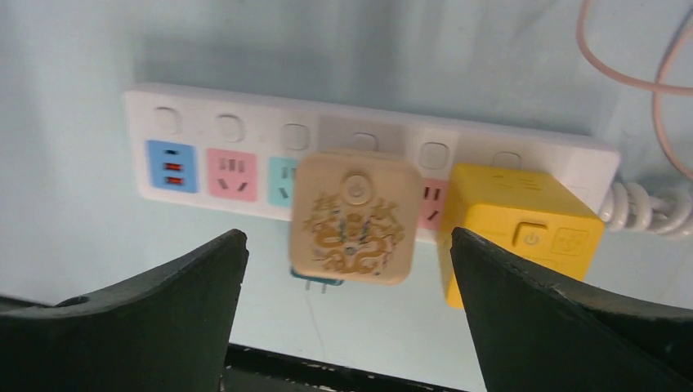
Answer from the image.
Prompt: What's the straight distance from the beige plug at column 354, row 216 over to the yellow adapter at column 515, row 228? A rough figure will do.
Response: 0.07 metres

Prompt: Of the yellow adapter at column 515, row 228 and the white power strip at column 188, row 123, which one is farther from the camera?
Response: the white power strip

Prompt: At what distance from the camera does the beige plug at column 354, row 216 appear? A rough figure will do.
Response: 0.16 metres

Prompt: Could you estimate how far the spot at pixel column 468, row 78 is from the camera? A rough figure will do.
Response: 0.22 metres

